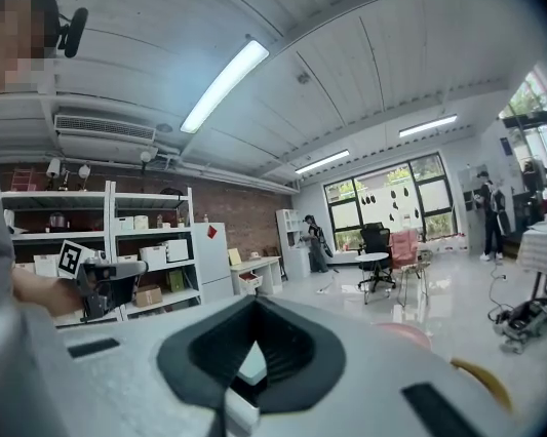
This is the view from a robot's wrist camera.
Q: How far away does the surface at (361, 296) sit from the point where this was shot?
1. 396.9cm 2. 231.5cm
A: 2.
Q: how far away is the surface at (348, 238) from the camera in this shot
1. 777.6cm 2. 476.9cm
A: 2.
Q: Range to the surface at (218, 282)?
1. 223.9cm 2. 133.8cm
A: 1.
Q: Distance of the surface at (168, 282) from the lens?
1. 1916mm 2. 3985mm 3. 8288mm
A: 1.
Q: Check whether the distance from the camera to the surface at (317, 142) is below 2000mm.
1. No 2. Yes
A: 1.
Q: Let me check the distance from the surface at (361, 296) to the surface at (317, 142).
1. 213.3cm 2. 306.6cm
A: 2.
